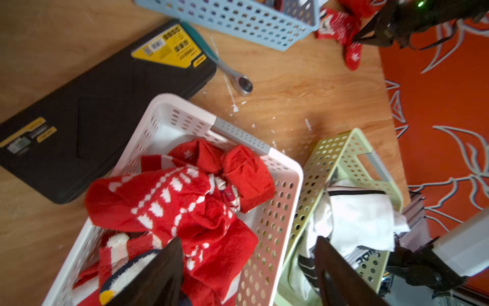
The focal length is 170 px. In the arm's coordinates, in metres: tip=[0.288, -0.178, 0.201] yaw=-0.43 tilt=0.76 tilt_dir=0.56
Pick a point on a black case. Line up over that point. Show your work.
Black case: pixel (92, 119)
Spot straight below the gripper: (203, 211)
Gap right in the image ≈ -0.115 m
Gap up in the image ≈ 0.096 m
Image right, in the arm's axes = (cos(yaw), sin(yaw)) = (cos(-0.43), sin(-0.43)) = (0.909, -0.417)
Image up, in the arm's axes = (-sin(yaw), cos(yaw)) = (0.417, 0.909)
Move = gap right × image right + gap up × image up = -0.115 × (0.909, -0.417) + 0.096 × (0.417, 0.909) = (-0.065, 0.135) m
Target = tip + move = (0.288, -0.178) + (-0.065, 0.135) = (0.223, -0.043) m
Length of the move = √((-0.065)² + 0.135²) = 0.150 m
Lined up already (within 0.02 m)? 0.150 ≥ 0.02, so no
